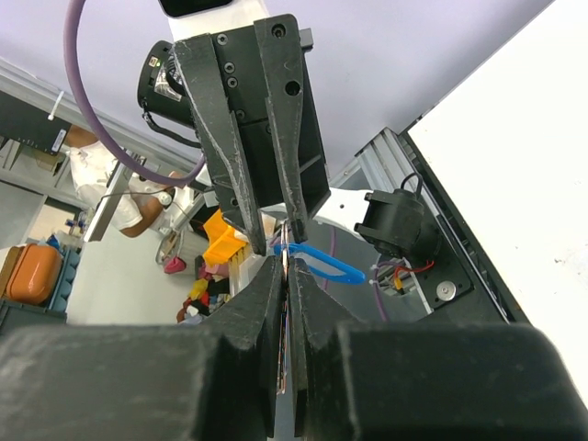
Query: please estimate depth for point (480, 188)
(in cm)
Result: approximately 55 centimeters
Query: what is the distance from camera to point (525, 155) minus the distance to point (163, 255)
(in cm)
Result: approximately -225 centimeters
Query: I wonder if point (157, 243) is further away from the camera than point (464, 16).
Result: yes
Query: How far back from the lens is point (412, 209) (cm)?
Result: approximately 49 centimeters
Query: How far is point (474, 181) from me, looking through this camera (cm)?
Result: approximately 56 centimeters
